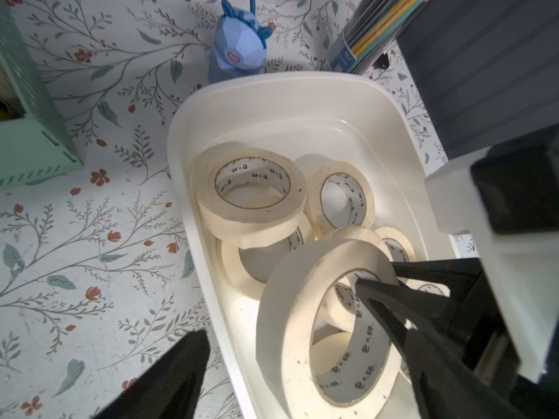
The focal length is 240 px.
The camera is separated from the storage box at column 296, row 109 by 33.5 centimeters.
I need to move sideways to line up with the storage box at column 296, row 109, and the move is 1.0 centimeters to the left.
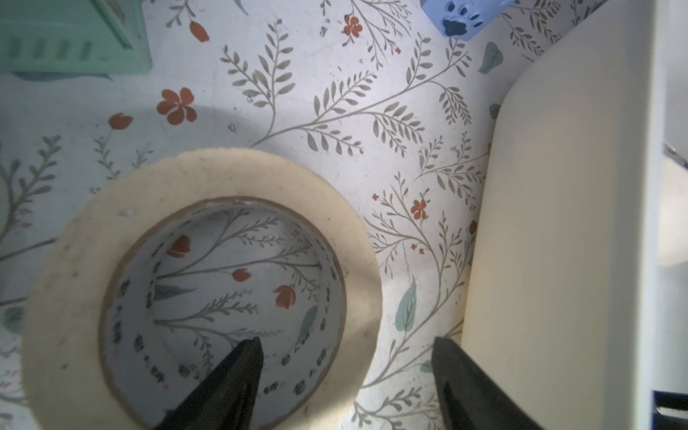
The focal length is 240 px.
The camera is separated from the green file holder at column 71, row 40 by 8.4 centimeters.
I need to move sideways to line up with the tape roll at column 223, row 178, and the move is 4.3 centimeters to the left.
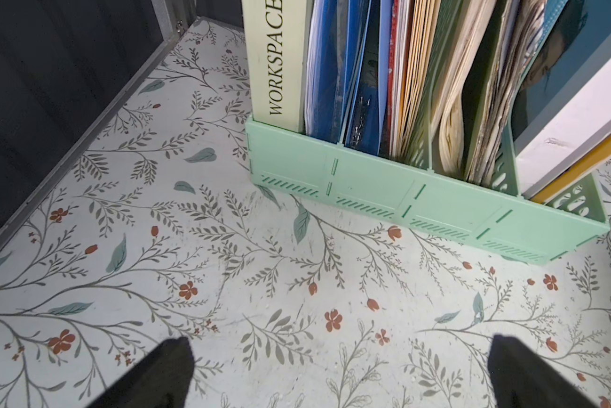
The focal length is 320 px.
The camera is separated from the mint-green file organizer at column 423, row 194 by 28.6 centimeters.
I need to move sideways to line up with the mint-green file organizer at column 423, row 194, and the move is 7.9 centimeters to the right.
